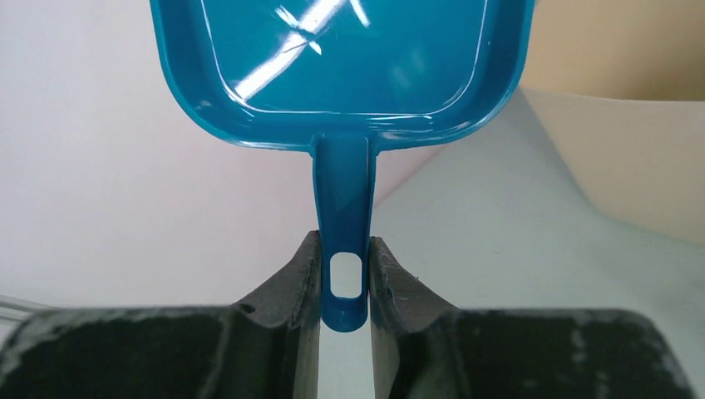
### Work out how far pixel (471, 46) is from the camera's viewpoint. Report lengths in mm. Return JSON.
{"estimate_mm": 127}

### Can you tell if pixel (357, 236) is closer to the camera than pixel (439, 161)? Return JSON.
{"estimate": true}

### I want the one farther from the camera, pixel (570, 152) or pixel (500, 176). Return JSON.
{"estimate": "pixel (500, 176)"}

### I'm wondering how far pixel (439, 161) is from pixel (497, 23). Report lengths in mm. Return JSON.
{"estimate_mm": 549}

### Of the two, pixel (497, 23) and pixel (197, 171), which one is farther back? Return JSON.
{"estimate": "pixel (197, 171)"}

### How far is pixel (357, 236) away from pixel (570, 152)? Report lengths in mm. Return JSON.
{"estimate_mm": 302}

